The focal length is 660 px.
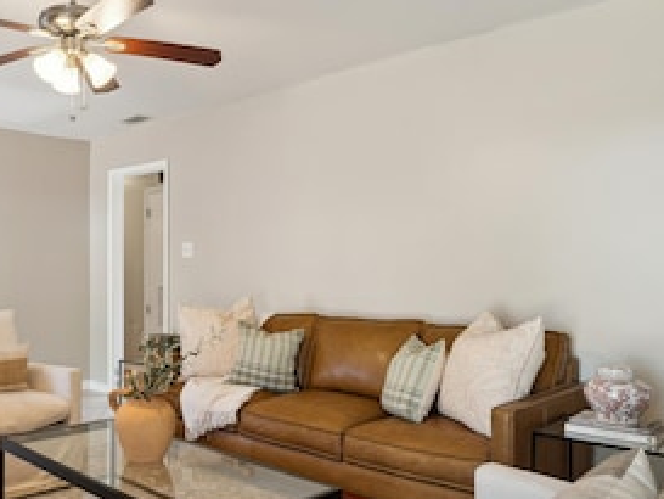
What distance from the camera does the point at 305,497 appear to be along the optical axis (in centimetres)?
219

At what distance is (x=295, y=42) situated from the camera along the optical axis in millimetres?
3608

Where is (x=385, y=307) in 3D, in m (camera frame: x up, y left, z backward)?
(-0.35, -0.27, -4.01)

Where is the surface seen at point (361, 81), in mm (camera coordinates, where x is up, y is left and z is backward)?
(1012, -131, -4157)

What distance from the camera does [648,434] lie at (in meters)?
2.83

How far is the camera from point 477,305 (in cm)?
371

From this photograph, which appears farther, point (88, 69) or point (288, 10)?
point (288, 10)

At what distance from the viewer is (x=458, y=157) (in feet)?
12.5

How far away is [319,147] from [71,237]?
2673mm

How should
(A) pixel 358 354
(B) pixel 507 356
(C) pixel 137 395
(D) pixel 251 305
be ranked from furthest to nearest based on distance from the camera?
(D) pixel 251 305 > (A) pixel 358 354 > (B) pixel 507 356 > (C) pixel 137 395

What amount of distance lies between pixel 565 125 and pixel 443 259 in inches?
34.4

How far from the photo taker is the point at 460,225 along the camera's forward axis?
3779 mm

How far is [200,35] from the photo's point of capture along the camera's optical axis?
337 cm

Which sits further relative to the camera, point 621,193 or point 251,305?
point 251,305

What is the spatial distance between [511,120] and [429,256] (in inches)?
32.0

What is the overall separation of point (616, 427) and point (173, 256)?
130 inches

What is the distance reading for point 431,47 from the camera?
3881 mm

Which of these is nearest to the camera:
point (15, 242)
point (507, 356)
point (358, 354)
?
point (507, 356)

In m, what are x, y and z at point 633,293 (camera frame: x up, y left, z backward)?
(-0.20, -1.28, -3.32)

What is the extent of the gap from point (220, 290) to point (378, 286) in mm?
1328

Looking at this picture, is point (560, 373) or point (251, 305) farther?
point (251, 305)

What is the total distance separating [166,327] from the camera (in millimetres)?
5294

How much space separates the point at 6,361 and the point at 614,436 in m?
2.90
